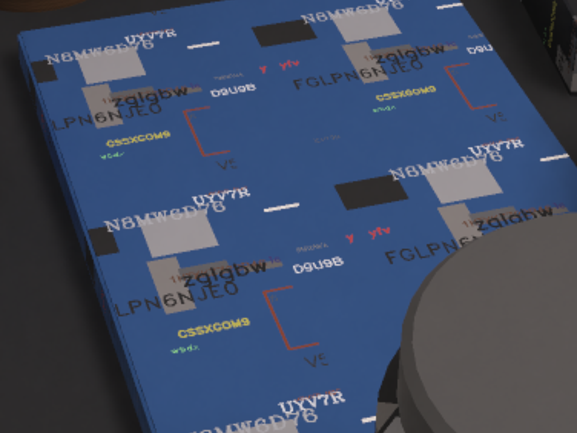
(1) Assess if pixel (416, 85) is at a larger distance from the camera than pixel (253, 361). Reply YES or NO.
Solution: YES
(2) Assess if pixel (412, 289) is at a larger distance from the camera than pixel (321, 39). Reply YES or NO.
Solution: NO
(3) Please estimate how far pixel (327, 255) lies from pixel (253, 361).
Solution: roughly 1.8in
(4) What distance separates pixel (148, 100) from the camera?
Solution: roughly 21.8in
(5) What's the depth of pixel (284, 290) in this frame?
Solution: roughly 19.2in
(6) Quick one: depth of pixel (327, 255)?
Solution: roughly 19.7in
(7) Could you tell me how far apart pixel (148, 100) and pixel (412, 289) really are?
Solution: roughly 4.5in
